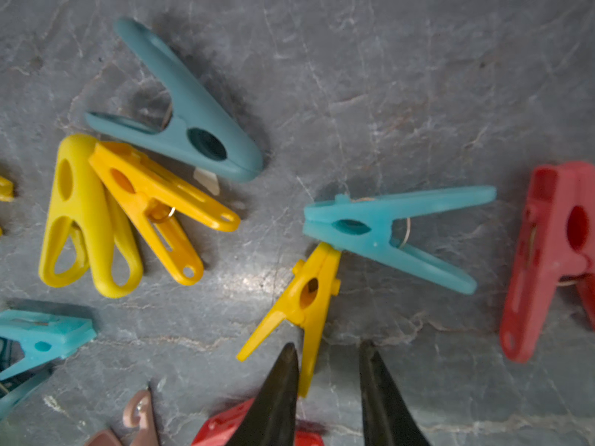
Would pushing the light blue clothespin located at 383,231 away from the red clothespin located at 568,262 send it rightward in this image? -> no
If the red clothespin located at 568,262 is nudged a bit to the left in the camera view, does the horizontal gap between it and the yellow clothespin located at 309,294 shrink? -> yes
